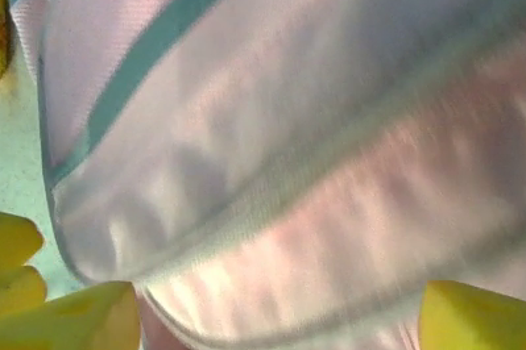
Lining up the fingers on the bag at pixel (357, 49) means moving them 1.8 centimetres right and 3.4 centimetres up.
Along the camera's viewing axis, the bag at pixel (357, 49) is 11.9 centimetres out.
